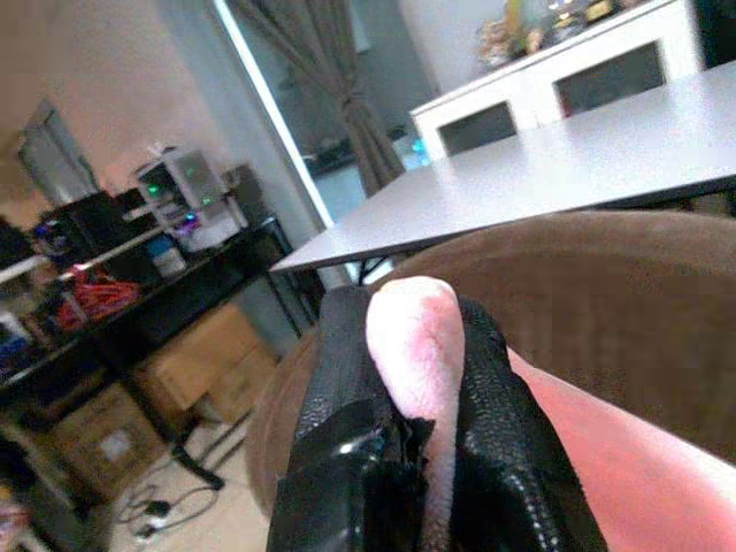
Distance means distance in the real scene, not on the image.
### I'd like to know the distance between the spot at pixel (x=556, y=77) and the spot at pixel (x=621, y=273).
about 0.804 metres

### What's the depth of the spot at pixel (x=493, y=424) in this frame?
about 0.060 metres

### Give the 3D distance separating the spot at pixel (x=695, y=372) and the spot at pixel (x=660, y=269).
about 0.098 metres

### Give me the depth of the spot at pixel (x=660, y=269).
about 0.437 metres

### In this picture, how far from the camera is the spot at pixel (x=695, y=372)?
about 0.389 metres

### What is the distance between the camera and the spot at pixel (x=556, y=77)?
about 1.096 metres

